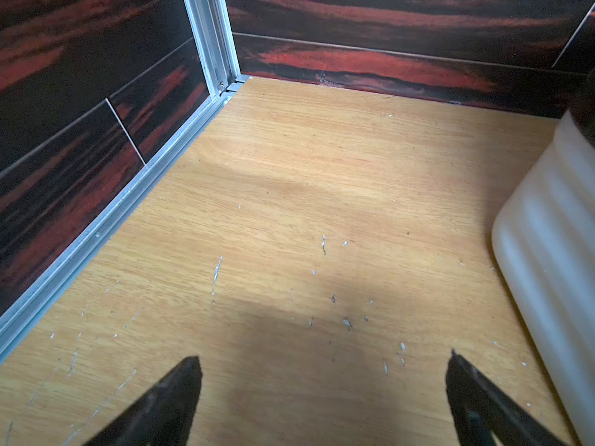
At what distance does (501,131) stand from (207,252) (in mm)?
372

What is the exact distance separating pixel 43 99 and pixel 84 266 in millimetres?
133

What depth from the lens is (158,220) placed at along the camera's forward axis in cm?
22.9

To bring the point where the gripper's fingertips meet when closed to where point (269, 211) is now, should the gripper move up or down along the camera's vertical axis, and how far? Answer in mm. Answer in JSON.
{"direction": "up", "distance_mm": 60}

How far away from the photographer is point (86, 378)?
155 millimetres

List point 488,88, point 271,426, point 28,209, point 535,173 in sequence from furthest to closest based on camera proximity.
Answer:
point 488,88 → point 28,209 → point 535,173 → point 271,426

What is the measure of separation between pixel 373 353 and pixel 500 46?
0.368 meters

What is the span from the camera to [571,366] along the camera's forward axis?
0.425ft

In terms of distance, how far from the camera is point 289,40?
34.2 centimetres

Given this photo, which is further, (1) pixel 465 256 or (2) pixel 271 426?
(1) pixel 465 256

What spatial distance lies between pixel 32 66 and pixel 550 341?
40.7 cm

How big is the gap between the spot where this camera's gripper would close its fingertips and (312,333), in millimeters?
71

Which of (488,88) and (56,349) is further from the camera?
(488,88)

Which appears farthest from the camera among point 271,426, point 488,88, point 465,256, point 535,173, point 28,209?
point 488,88

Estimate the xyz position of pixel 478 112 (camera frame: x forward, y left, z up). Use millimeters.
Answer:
(331, -250, 143)

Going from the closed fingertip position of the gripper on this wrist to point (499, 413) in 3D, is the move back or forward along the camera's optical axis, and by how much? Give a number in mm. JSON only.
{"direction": "back", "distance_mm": 32}

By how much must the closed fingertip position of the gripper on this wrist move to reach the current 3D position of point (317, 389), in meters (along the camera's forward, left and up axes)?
(0.050, -0.006, -0.040)

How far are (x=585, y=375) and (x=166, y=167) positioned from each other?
1.213ft

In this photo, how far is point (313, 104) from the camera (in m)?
0.343

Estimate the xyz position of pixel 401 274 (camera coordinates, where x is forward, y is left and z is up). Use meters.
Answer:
(0.186, -0.080, -0.037)

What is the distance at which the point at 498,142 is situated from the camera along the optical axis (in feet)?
0.945

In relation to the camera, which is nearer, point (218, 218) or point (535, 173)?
point (535, 173)

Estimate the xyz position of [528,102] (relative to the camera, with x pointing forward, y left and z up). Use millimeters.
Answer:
(322, -315, 154)

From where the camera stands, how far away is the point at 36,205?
0.227m

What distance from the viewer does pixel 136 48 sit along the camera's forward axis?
0.927 ft

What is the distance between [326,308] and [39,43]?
0.293m

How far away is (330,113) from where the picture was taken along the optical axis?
0.330 metres
